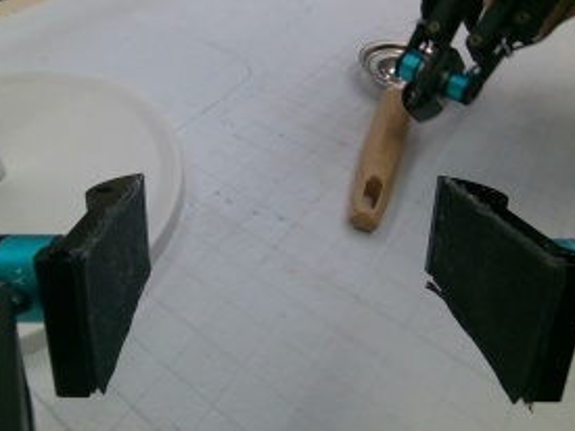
The wooden handle at (x=387, y=134): how wide?
Answer: 21 millimeters.
what depth is the wooden handle at (x=387, y=134) at
A. 27 millimeters
B. 270 millimeters
C. 125 millimeters
D. 58 millimeters
Answer: B
